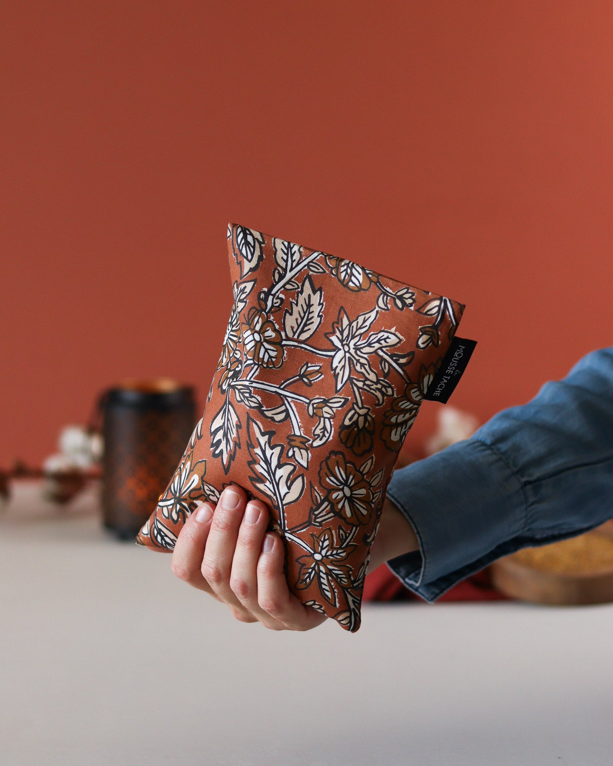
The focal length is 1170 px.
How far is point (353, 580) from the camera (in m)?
0.65
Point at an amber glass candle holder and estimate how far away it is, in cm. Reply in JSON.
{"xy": [142, 447], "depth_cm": 111.4}
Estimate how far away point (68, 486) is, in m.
1.26
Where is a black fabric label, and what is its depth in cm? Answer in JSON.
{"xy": [450, 370], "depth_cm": 63.3}
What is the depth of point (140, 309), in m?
1.41
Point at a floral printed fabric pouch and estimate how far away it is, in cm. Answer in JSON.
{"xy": [311, 408], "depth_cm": 63.0}
